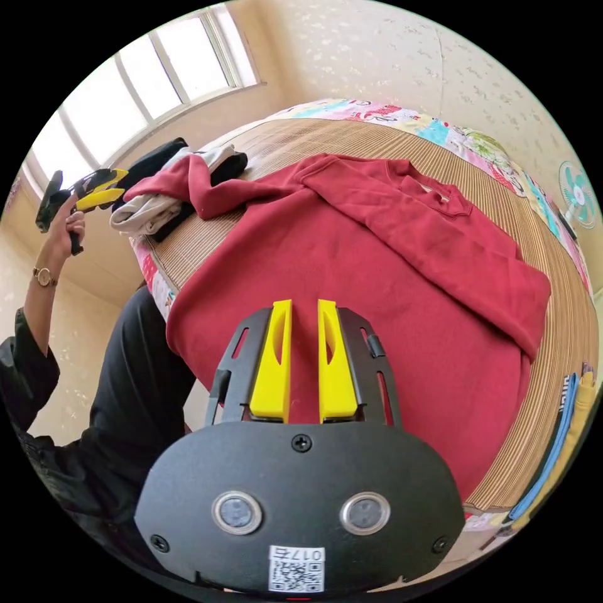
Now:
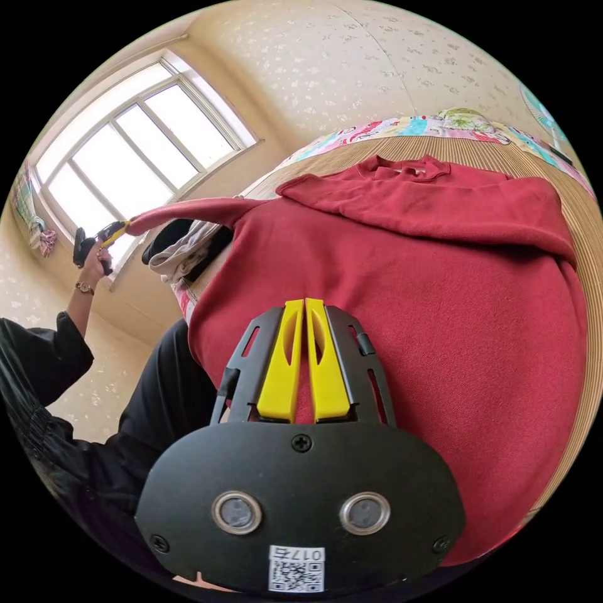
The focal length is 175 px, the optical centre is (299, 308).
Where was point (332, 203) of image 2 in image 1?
[358, 209]
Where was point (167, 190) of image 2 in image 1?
[142, 119]
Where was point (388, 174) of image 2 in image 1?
[415, 188]
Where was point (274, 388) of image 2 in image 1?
moved
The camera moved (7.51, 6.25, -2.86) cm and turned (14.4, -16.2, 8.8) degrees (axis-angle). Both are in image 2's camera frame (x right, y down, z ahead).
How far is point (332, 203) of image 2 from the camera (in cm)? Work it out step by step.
Same point in image 1: (358, 209)
Lens distortion: too large to triangulate
Depth: about 24.2 cm
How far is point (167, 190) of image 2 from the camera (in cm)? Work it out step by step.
Same point in image 1: (142, 119)
Lens distortion: too large to triangulate
Depth: about 119.4 cm
